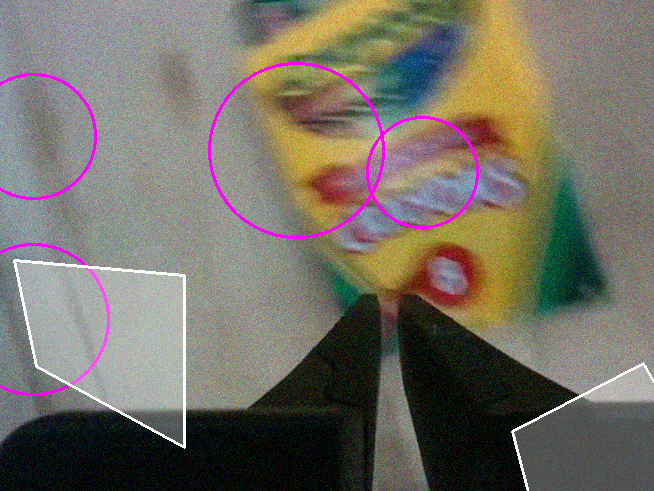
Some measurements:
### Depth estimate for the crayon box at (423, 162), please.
Approximately 11.5 centimeters.

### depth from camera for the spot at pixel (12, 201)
Approximately 19.3 centimeters.

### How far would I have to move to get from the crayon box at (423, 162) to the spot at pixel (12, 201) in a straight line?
Approximately 17.5 centimeters.

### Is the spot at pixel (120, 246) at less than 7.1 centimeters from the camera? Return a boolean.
False

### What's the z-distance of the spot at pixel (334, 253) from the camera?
Approximately 13.5 centimeters.

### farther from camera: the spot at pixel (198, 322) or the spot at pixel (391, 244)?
The spot at pixel (198, 322).

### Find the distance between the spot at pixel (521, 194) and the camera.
Approximately 11.0 centimeters.

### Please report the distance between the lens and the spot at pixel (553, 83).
Approximately 10.9 centimeters.

